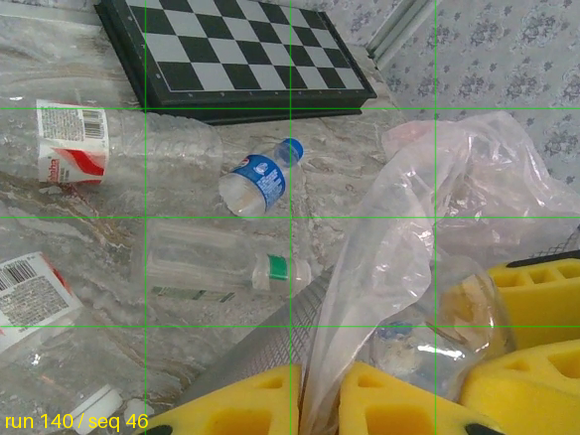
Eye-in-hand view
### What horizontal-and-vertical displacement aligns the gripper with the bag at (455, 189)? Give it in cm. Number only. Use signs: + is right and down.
[+5.6, -2.3]

